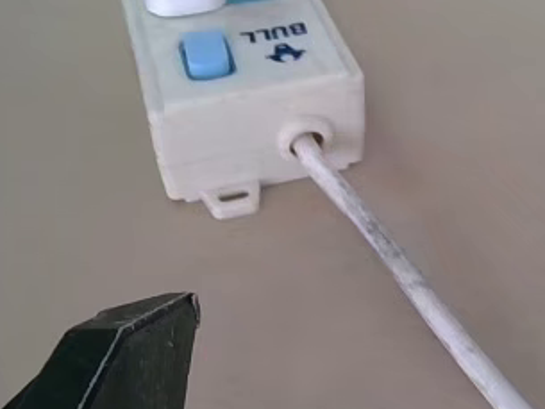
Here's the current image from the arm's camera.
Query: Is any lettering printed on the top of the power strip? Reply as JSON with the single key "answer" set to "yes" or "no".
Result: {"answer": "yes"}
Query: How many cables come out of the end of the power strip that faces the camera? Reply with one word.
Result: One
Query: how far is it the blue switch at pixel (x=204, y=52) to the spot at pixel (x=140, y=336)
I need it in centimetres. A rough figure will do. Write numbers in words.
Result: Thirteen centimetres.
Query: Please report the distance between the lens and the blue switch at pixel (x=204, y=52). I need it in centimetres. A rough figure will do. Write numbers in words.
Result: Twenty centimetres.
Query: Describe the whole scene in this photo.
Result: A white power strip with a blue switch and the word BULL, seen upside down, lies on a plain beige-grey surface. A scuffed white cable runs from its end toward the lower right. A black gripper finger shows at the lower left.
